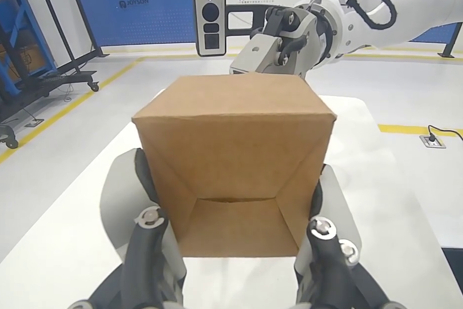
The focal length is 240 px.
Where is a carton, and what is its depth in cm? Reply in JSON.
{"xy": [232, 141], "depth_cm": 9.4}
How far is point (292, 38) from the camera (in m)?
0.201
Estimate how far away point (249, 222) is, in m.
0.116
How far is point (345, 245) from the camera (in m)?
0.085
